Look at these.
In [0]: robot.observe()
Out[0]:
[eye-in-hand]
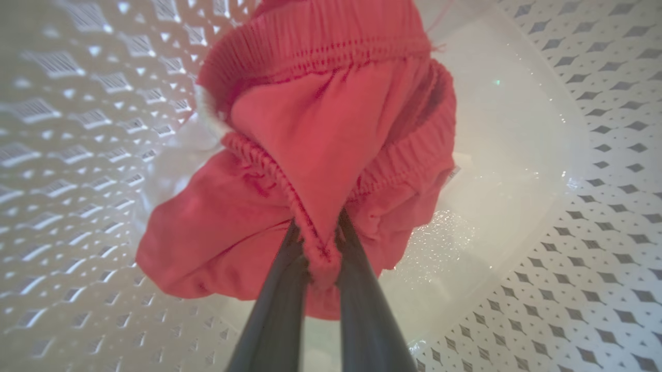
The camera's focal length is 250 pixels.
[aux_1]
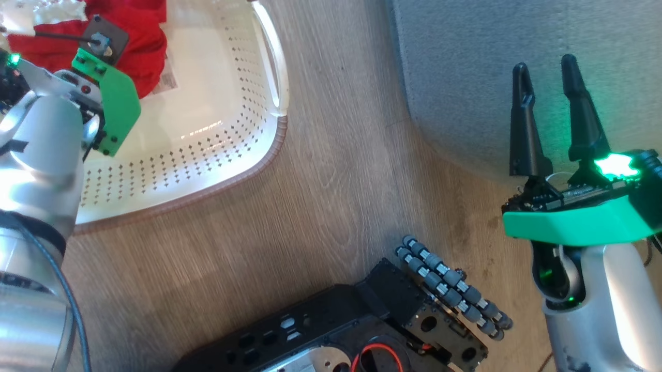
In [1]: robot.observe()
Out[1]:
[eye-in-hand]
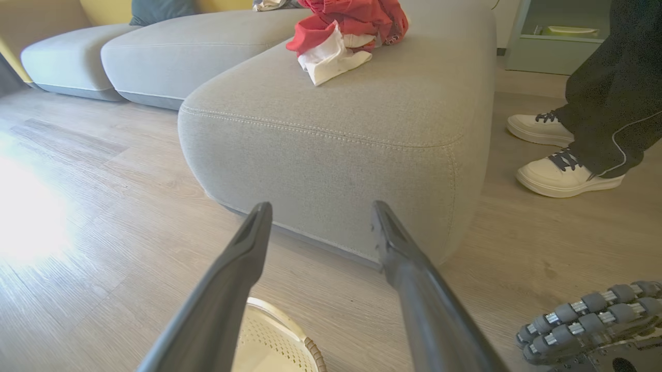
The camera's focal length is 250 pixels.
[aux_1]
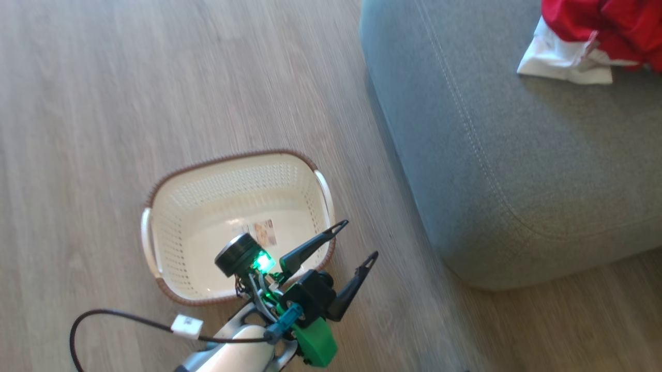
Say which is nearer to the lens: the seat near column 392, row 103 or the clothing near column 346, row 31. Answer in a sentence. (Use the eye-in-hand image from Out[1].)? Comparing how far the seat near column 392, row 103 and the clothing near column 346, row 31 are from the camera, the nearer is the seat.
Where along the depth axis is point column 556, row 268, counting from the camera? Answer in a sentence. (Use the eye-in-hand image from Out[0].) The photo places point column 556, row 268 at a depth of 5.6 inches.
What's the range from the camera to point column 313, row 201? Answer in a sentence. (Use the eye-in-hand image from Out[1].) The camera is separated from point column 313, row 201 by 16.1 inches.
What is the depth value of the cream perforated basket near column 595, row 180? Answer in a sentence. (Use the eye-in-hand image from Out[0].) The distance from the camera to the cream perforated basket near column 595, row 180 is 5.3 inches.
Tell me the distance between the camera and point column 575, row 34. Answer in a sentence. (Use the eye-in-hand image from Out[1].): Looking through the camera, point column 575, row 34 is about 44.6 inches away.
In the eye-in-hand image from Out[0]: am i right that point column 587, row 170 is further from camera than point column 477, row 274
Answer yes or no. no
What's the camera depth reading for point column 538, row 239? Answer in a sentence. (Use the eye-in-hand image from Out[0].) Point column 538, row 239 has a depth from the camera of 6.2 inches.
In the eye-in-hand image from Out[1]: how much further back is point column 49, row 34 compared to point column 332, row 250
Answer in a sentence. Compared with point column 332, row 250, point column 49, row 34 is farther from the lens by 45.8 inches.
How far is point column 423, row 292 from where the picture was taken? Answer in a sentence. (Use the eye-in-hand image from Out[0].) The camera sees point column 423, row 292 at a depth of 6.6 inches.
